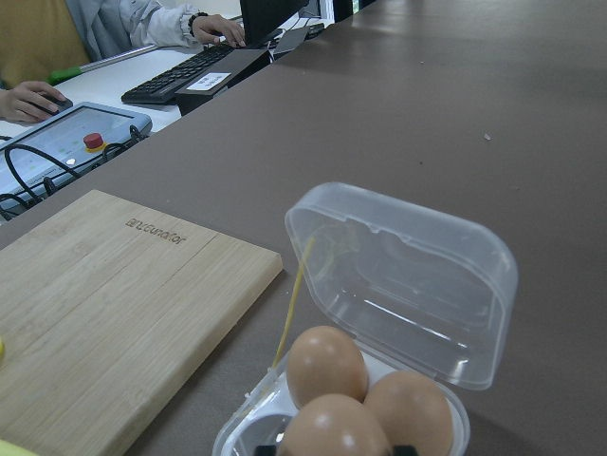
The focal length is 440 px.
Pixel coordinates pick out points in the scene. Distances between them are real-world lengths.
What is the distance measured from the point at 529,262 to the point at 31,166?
71.3 cm

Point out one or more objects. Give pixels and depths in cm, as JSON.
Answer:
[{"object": "held egg", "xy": [333, 429], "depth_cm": 14.2}, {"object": "lid", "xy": [408, 275], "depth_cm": 23.0}]

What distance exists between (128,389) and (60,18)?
124.4cm

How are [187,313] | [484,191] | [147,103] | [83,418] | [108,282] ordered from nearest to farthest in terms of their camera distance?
[83,418]
[187,313]
[108,282]
[484,191]
[147,103]

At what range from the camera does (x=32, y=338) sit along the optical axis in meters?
0.31

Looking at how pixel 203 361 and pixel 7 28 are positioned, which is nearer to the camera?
pixel 203 361

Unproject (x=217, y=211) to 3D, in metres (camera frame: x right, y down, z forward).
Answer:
(-0.084, -0.019, 0.429)

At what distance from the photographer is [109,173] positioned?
0.52 m

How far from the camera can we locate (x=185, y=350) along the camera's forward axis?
0.29m

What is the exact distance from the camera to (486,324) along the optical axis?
211mm

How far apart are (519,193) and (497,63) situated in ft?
1.03

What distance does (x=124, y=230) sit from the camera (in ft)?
1.30

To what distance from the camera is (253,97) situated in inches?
25.06

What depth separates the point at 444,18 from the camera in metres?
0.81

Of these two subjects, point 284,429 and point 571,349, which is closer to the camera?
point 284,429

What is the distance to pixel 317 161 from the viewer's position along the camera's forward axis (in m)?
0.48

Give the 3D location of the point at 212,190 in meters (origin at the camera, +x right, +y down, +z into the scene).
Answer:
(-0.095, -0.042, 0.459)

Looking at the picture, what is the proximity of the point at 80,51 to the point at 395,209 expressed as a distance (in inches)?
52.84
